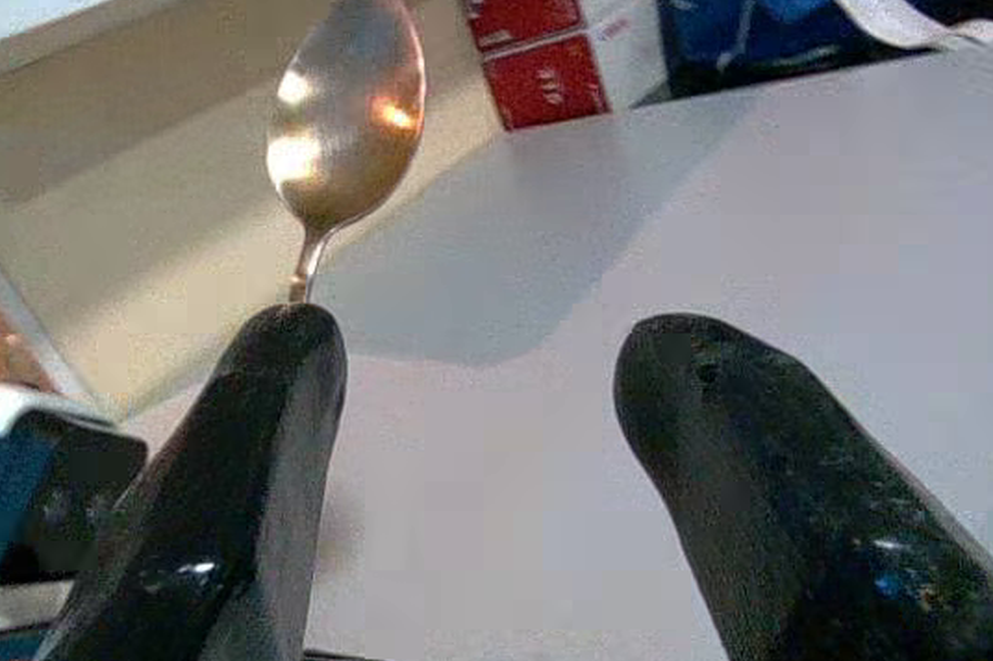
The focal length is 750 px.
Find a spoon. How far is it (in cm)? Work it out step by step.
Position in the image: (343, 136)
Endpoints: (269, 130), (410, 161)
Size in the image = sqrt((410 - 269)^2 + (161 - 130)^2) = 144 px
Actual size: about 3.9 cm
Depth = focal length * actual size / size in the image = 750 * 3.9 / 144 = 20.3 cm
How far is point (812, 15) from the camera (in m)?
0.687
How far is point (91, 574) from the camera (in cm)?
6.2
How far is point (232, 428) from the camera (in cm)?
6.8
